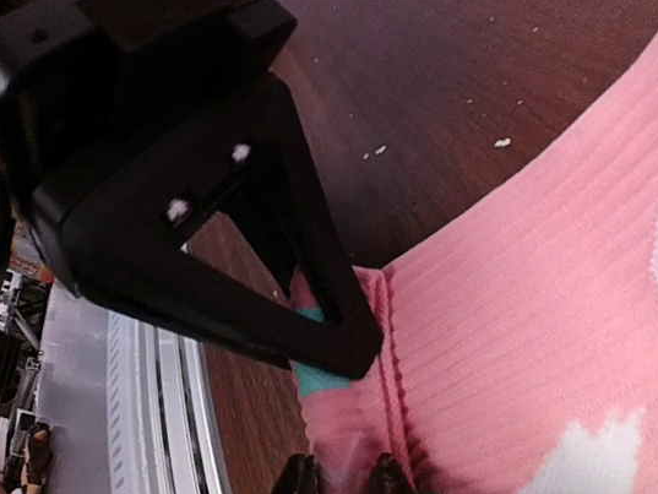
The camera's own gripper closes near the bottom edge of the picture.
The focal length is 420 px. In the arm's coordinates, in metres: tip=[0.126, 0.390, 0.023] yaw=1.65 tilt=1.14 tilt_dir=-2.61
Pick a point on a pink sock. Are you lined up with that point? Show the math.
Pink sock: at (543, 385)
Where the gripper would land if it went straight down: (342, 471)
Gap right in the picture ≈ 0.049 m
Gap up in the picture ≈ 0.013 m
Picture right, in the arm's axes = (cos(yaw), sin(yaw)) = (cos(1.65), sin(1.65)) = (-0.079, 0.997)
Picture up, in the arm's axes = (-sin(yaw), cos(yaw)) = (-0.997, -0.079)
Move = gap right * picture right + gap up * picture up = 0.049 * (-0.079, 0.997) + 0.013 * (-0.997, -0.079) = (-0.017, 0.048) m
Goal = tip + move = (0.126, 0.390) + (-0.017, 0.048) = (0.109, 0.438) m
Length of the move = sqrt((-0.017)^2 + 0.048^2) = 0.051 m
Lined up (within 0.02 m)? 0.051 >= 0.02, so no
